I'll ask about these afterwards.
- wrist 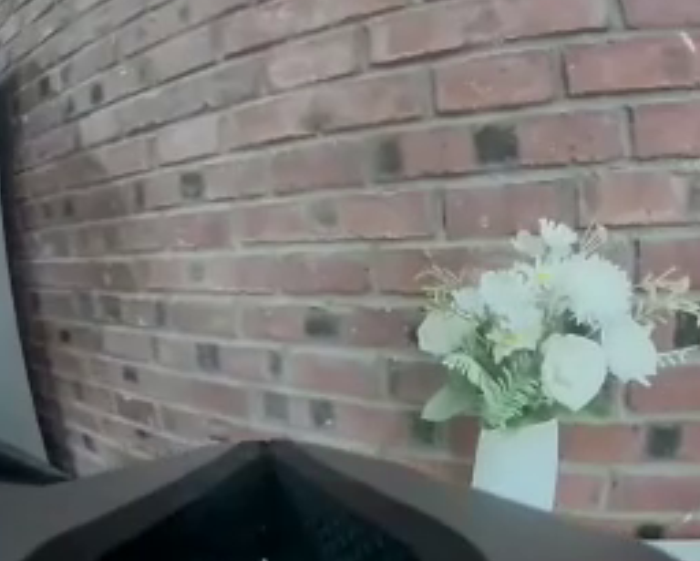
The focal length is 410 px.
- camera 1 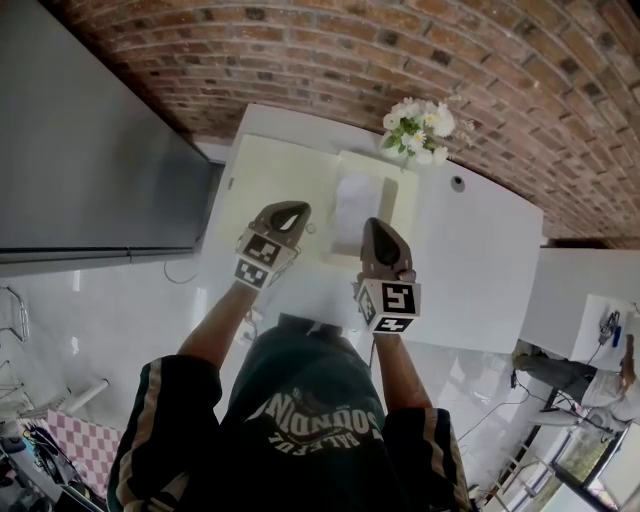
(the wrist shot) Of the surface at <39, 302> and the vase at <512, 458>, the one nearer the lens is the vase at <512, 458>.
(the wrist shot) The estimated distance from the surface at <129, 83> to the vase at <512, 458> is 65 cm.
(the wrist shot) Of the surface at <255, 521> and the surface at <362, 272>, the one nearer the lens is the surface at <255, 521>.
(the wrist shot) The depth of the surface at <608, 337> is 24 cm.
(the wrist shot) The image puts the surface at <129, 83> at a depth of 50 cm.
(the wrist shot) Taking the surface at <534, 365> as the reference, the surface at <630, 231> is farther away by 10 cm.
